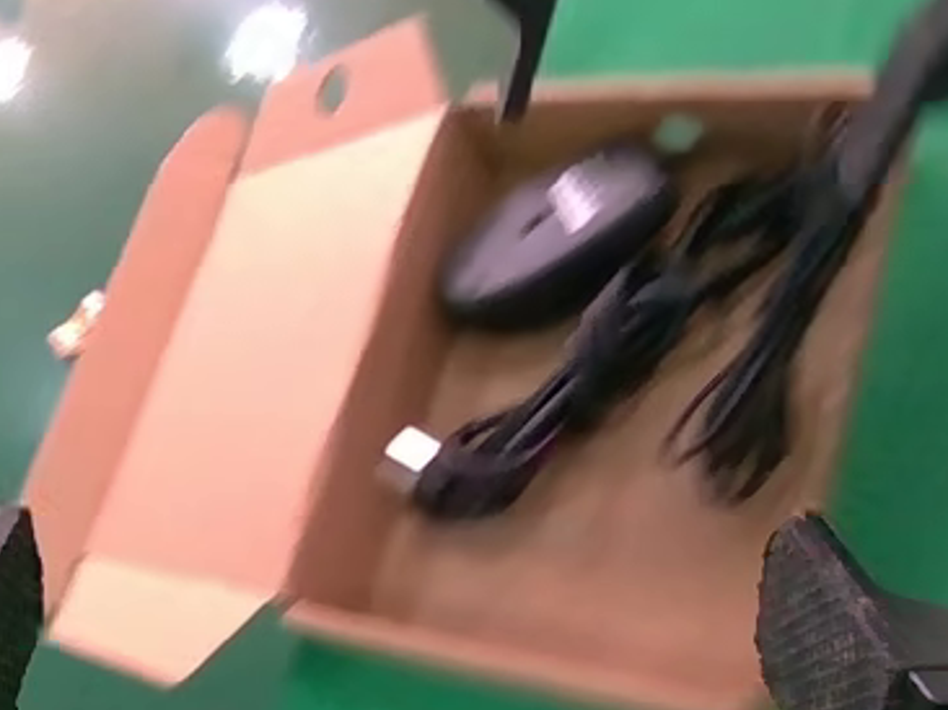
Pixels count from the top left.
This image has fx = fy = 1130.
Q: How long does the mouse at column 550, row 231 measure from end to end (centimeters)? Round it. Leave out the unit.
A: 10
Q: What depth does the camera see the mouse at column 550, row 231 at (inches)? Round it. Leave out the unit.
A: 18
